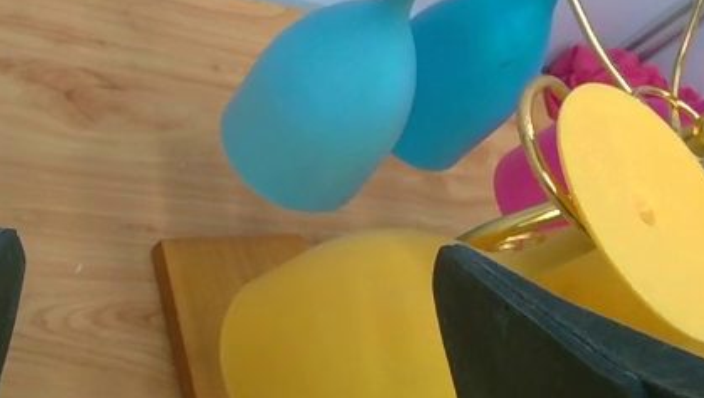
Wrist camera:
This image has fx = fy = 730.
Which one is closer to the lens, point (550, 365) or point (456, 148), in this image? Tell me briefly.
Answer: Between point (550, 365) and point (456, 148), the one closer to the camera is point (550, 365).
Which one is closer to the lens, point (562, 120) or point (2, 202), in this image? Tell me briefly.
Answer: Between point (562, 120) and point (2, 202), the one closer to the camera is point (562, 120).
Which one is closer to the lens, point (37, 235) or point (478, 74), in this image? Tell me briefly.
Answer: Between point (37, 235) and point (478, 74), the one closer to the camera is point (478, 74).
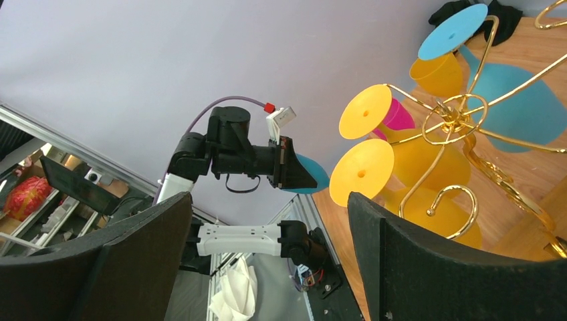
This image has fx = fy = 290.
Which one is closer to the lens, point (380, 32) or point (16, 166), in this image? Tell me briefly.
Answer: Between point (380, 32) and point (16, 166), the one closer to the camera is point (380, 32).
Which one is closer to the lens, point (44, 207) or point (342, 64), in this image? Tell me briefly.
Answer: Between point (44, 207) and point (342, 64), the one closer to the camera is point (342, 64).
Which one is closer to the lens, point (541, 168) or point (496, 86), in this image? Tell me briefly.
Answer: Between point (541, 168) and point (496, 86), the one closer to the camera is point (496, 86).
